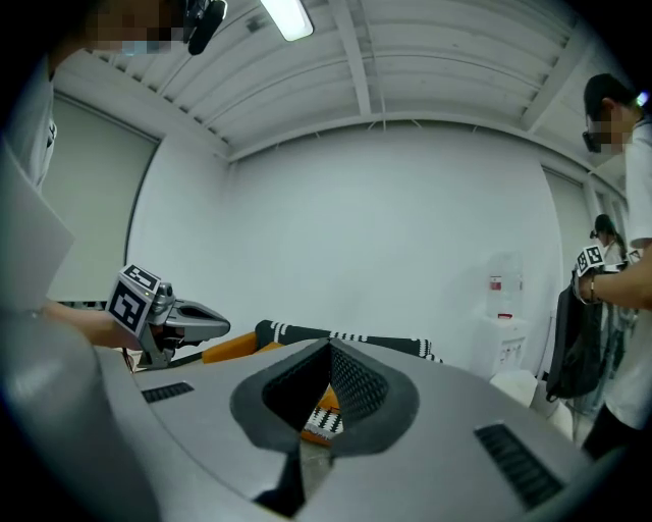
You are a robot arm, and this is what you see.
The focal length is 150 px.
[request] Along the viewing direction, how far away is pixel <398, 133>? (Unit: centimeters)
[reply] 118.1 centimeters.
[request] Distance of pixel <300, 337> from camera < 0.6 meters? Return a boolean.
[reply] False
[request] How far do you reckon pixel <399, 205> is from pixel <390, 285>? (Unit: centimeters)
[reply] 65.6 centimeters.
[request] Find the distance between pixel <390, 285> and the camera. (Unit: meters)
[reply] 1.122 meters.
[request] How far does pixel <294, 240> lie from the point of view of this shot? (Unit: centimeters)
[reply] 142.9 centimeters.
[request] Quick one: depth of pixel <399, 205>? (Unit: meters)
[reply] 1.149 meters.
